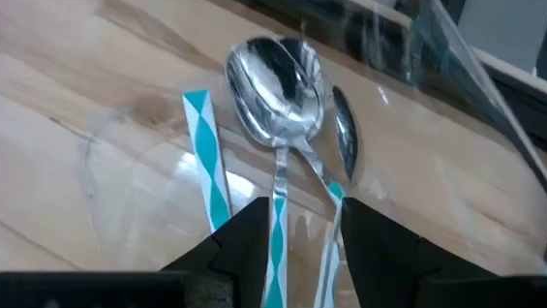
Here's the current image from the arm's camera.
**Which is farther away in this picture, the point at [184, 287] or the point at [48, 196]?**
The point at [48, 196].

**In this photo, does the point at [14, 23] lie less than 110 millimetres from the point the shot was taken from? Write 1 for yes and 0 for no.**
0

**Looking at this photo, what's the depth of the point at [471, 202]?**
152 millimetres.

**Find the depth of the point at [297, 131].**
153 millimetres.

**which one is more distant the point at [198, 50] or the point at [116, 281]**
The point at [198, 50].

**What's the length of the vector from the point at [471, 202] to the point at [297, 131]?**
93 millimetres.

